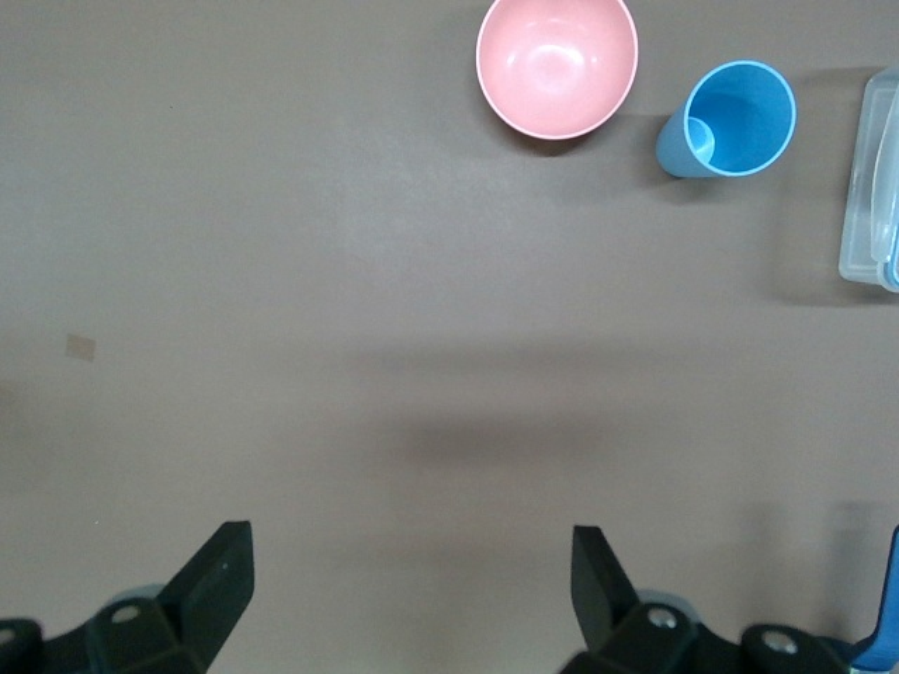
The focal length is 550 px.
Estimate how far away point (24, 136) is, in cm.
52.6
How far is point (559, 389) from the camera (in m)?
0.55
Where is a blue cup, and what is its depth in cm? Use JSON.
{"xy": [732, 127], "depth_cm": 47.2}
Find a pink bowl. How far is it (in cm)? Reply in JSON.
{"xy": [556, 59], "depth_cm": 48.8}
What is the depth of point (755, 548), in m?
0.57
